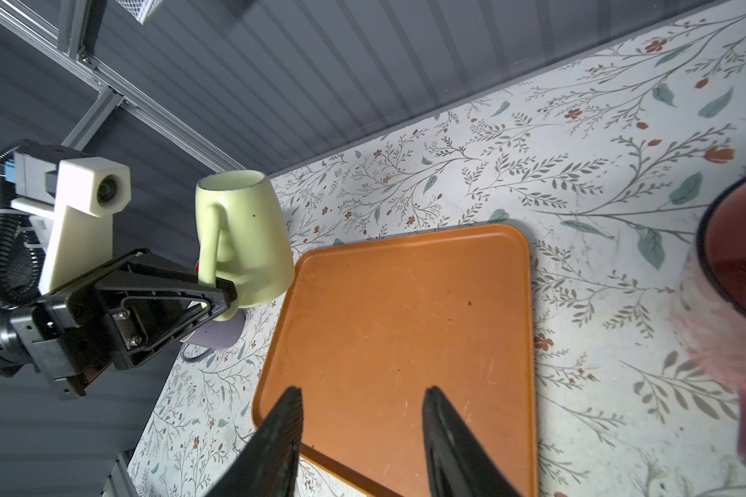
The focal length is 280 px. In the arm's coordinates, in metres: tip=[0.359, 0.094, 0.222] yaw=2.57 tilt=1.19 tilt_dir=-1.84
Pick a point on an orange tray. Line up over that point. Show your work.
Orange tray: at (406, 314)
Going straight down, the gripper lands at: (511, 438)
Error right in the image: about -0.087 m
Error up in the image: about 0.121 m
Image right, in the arm's axes = (cos(yaw), sin(yaw)) = (cos(2.57), sin(2.57)) = (-0.841, 0.541)
Image up, in the arm's axes = (-sin(yaw), cos(yaw)) = (-0.541, -0.841)
Move = error right * image right + error up * image up = -0.087 * (-0.841, 0.541) + 0.121 * (-0.541, -0.841) = (0.008, -0.149) m
New position = tip + move = (0.359, 0.094) + (0.008, -0.149) = (0.367, -0.055) m
Length of the move = sqrt(0.008^2 + (-0.149)^2) = 0.149 m
Lined up before the move (within 0.02 m)? 0.149 >= 0.02, so no
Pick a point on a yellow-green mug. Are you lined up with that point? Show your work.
Yellow-green mug: at (243, 233)
Going straight down, the gripper lands at: (511, 438)
Error right in the image: about -0.115 m
Error up in the image: about 0.118 m
Image right, in the arm's axes = (cos(yaw), sin(yaw)) = (cos(2.57), sin(2.57)) = (-0.841, 0.541)
Image up, in the arm's axes = (-sin(yaw), cos(yaw)) = (-0.541, -0.841)
Move = error right * image right + error up * image up = -0.115 * (-0.841, 0.541) + 0.118 * (-0.541, -0.841) = (0.033, -0.161) m
New position = tip + move = (0.359, 0.094) + (0.033, -0.161) = (0.392, -0.067) m
Length of the move = sqrt(0.033^2 + (-0.161)^2) = 0.164 m
Lined up (within 0.02 m)? 0.164 >= 0.02, so no
